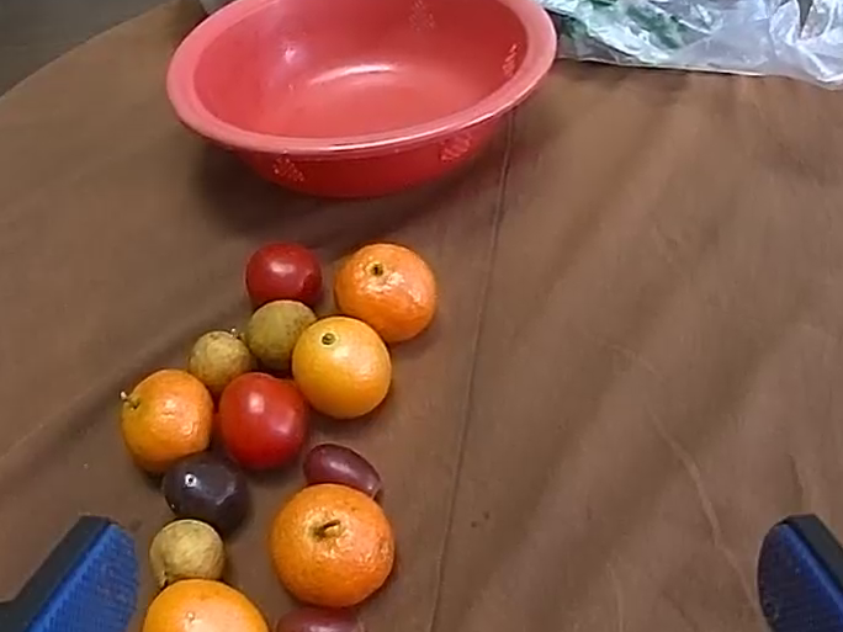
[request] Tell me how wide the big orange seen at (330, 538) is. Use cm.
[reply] About 3.9 centimeters
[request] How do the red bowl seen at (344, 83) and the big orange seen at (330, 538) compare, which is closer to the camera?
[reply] The big orange
